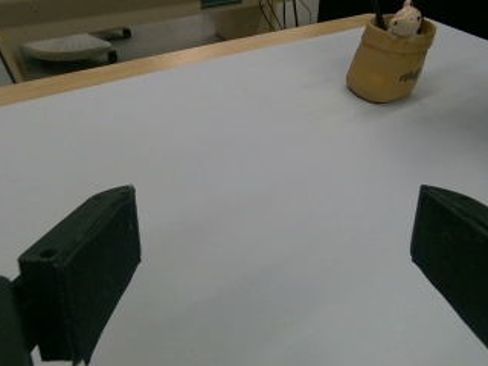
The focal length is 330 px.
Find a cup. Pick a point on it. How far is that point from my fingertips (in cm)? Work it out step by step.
Where the fingertips would meet: pixel (271, 201), depth ~ 11.2 cm
Cup: pixel (385, 69), depth ~ 35.6 cm
Ahead = object depth - fingertip depth = 35.6 - 11.2 = 24.4 cm
Right of the fingertips ~ 14.7 cm
Down from the fingertips ~ -12.9 cm
Distance = sqrt(ahead**2 + right**2 + down**2) = sqrt(24.4**2 + 14.7**2 + (-12.9)**2) = 31.3 cm
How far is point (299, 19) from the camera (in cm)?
180.7
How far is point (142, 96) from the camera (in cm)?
38.2
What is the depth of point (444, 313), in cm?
20.2
